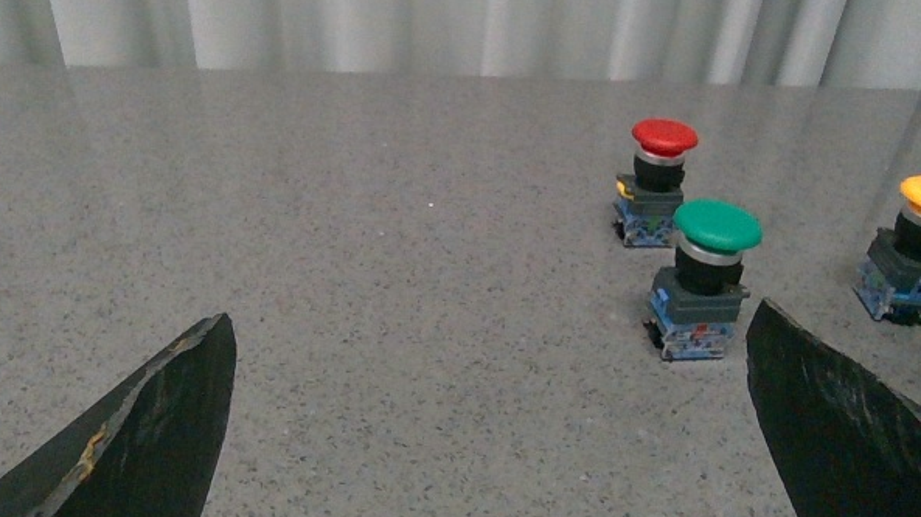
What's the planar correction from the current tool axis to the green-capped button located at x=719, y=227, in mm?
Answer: right by 122 millimetres, then down by 82 millimetres
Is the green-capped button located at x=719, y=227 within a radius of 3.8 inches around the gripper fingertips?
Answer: no
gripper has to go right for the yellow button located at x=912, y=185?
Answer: yes
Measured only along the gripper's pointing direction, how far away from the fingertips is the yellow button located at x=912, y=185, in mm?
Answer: around 194 millimetres
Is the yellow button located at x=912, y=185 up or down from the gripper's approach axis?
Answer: down
